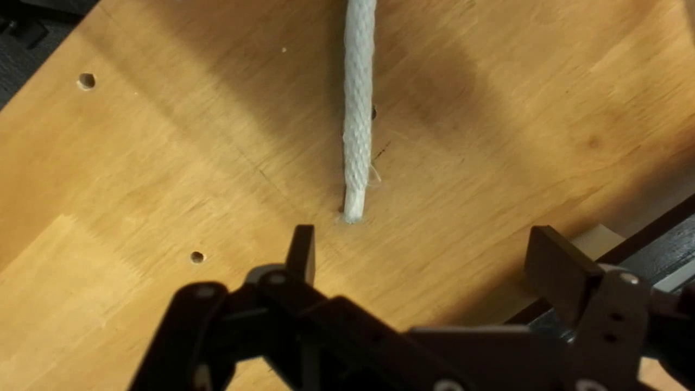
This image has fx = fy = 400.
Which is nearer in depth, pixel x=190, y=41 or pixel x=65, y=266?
Pixel x=190, y=41

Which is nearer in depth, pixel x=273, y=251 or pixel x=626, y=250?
Pixel x=626, y=250

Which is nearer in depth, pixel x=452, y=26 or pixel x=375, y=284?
Pixel x=452, y=26

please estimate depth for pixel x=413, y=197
10.9 in

